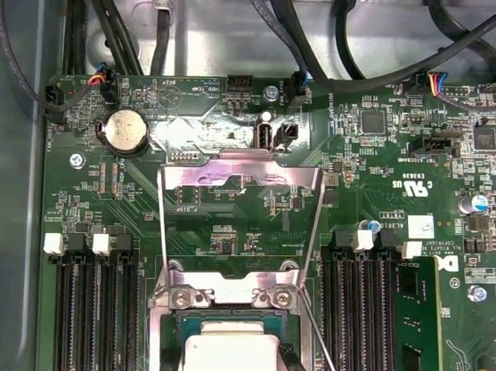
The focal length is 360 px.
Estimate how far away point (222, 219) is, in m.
0.170
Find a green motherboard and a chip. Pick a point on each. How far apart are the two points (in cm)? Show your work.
Green motherboard: pixel (405, 159), depth ≈ 17.6 cm
Chip: pixel (372, 119), depth ≈ 17.7 cm
Difference in the image plane ≈ 2.6 cm
Depth difference = 17.7 − 17.6 = 0.1 cm
Straight-line distance = √(difference in the image plane² + depth difference²) = √(2.6² + 0.1²) = 2.6 cm
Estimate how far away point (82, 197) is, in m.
0.169
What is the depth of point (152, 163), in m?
0.172
